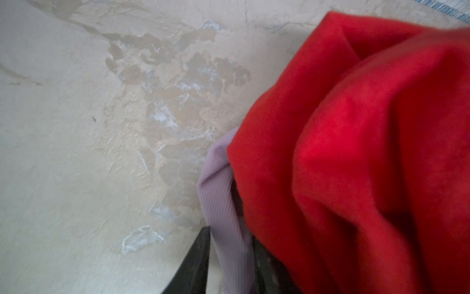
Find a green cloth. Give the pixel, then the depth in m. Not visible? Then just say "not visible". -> not visible
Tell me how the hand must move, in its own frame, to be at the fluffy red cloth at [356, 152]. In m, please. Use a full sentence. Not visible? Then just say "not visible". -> In the end effector's own frame, reaching the fluffy red cloth at [356, 152] takes a move of 0.042 meters to the right, 0.061 meters up and 0.015 meters back.
